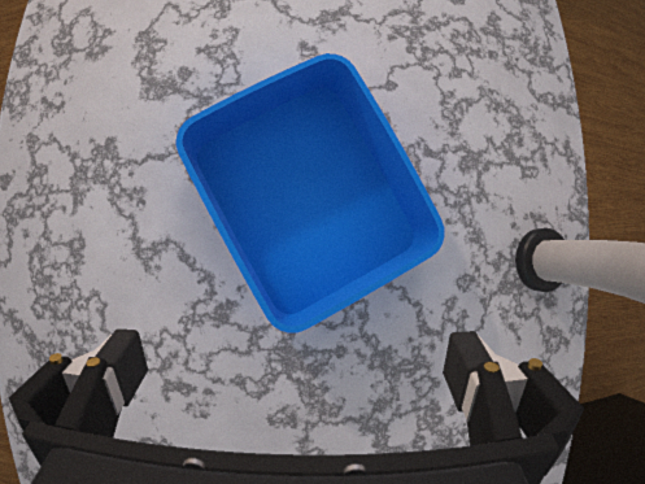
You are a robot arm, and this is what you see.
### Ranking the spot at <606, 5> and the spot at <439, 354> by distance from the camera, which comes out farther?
spot at <606, 5>

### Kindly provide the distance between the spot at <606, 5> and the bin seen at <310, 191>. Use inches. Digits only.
94.6

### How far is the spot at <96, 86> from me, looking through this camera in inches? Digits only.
18.0

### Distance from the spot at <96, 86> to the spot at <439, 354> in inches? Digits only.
22.9

